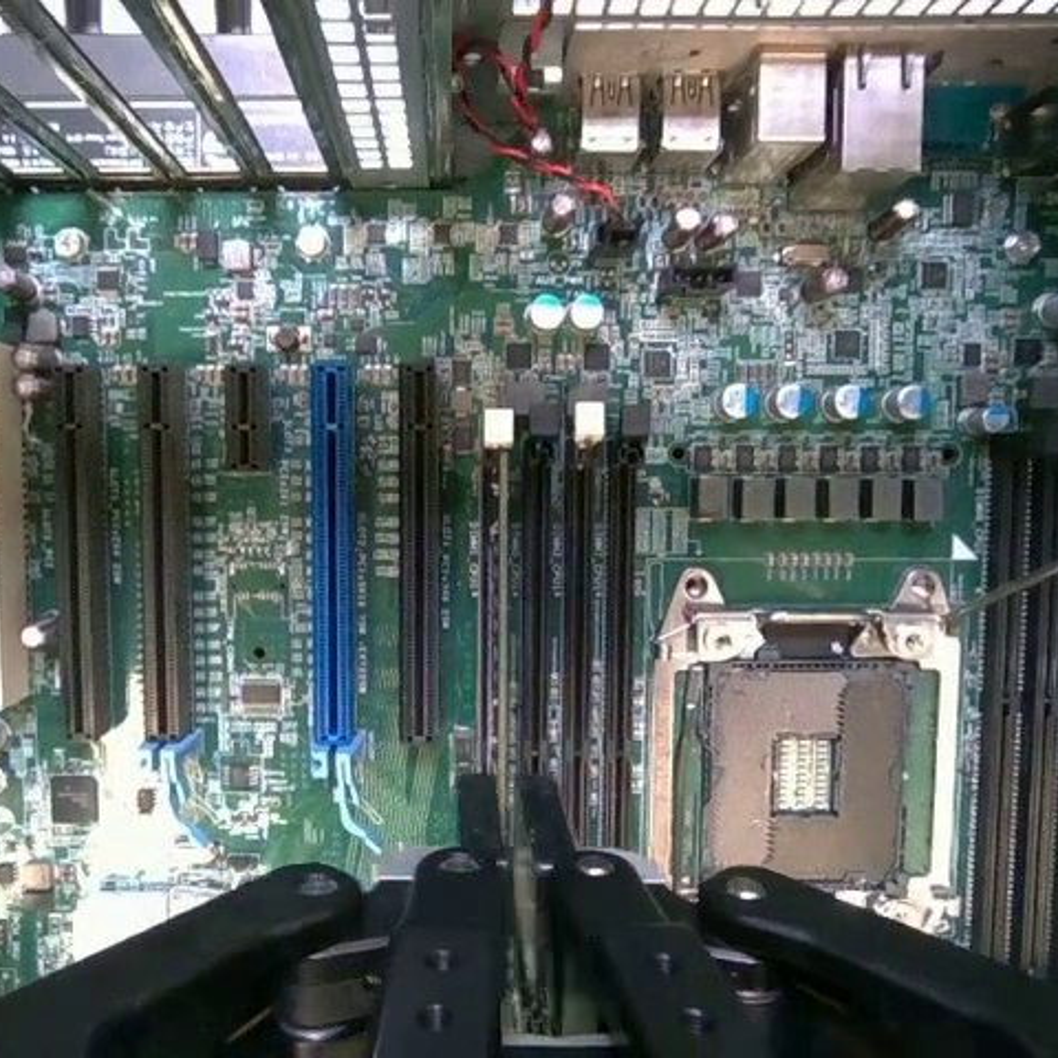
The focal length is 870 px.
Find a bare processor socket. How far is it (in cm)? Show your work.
Position in the image: (807, 772)
Opposite edges: (677, 737), (953, 737)
Size in the image = 953 - 677 = 276 px
Real size ~ 6.9 cm
Depth = focal length * real size / size in the image = 870 * 6.9 / 276 = 21.8 cm
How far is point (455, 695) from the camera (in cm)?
21.5
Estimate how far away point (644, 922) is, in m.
0.093
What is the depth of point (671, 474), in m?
0.211
